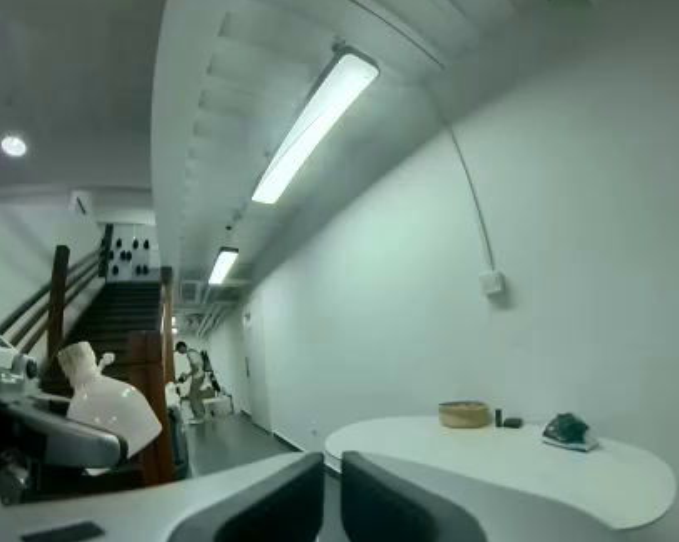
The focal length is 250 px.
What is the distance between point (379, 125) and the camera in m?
1.73

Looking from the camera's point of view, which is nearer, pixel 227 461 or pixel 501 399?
pixel 501 399

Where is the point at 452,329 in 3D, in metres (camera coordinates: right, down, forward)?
(0.543, 0.260, 1.128)

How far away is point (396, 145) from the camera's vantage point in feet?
5.20

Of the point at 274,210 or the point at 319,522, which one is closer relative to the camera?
the point at 319,522

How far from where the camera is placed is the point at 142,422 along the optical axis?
14.2cm

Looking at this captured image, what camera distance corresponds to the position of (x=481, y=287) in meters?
1.00

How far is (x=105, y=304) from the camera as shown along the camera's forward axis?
3.51 metres

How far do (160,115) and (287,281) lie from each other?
1.97 metres

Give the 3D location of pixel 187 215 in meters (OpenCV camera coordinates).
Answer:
(-1.598, -0.648, 2.480)

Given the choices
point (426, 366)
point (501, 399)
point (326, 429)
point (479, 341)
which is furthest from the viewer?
point (326, 429)

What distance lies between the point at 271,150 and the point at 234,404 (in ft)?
15.56

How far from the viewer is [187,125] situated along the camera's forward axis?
4.123ft

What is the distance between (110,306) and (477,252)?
5370 millimetres

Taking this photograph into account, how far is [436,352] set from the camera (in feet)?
3.87

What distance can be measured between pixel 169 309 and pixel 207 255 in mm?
949

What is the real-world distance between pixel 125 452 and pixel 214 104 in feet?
6.21

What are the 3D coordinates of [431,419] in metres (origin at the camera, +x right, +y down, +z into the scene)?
(0.460, 0.697, 1.047)

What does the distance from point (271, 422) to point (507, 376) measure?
10.553 feet

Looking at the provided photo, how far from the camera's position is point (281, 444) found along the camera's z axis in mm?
2654

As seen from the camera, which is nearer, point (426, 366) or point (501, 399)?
point (501, 399)

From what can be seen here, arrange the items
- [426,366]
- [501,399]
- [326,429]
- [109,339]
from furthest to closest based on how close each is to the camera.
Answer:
1. [109,339]
2. [326,429]
3. [426,366]
4. [501,399]

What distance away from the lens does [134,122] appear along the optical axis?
250.2cm
